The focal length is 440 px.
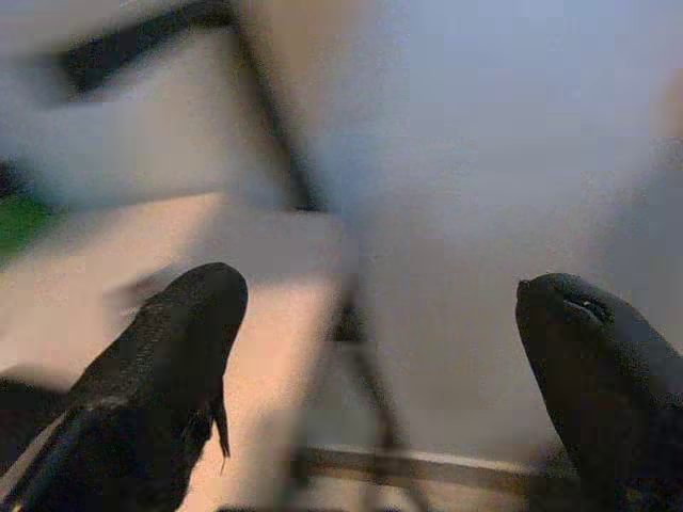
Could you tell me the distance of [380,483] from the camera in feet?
2.750

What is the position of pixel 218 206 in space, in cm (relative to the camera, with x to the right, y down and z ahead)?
(-11.2, -4.2, 38.7)

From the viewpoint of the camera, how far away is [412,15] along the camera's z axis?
296 mm

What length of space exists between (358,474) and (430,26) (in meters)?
0.814

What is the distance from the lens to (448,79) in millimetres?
322

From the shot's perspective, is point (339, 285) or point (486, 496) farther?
point (486, 496)

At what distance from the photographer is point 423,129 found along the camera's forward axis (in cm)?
35.5

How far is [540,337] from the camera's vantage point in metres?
0.090

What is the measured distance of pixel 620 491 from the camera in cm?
6.5

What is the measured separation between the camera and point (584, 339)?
74 mm

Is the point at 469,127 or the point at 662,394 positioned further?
the point at 469,127

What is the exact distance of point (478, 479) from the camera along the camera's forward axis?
2.680 feet

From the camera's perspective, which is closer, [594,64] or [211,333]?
[211,333]

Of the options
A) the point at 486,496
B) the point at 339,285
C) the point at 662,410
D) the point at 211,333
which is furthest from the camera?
the point at 486,496

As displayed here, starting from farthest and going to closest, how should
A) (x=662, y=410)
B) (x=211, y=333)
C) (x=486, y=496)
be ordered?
(x=486, y=496)
(x=211, y=333)
(x=662, y=410)

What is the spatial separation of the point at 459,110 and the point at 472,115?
1.1cm

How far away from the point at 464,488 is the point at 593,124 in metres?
0.733

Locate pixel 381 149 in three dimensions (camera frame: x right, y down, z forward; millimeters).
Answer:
(31, -90, 376)

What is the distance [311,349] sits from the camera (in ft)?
0.840

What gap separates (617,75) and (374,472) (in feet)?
2.598

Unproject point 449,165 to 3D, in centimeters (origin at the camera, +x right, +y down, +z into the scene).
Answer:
(9.0, -7.6, 37.5)

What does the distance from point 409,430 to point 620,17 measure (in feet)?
2.350

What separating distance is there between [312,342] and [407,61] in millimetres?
213
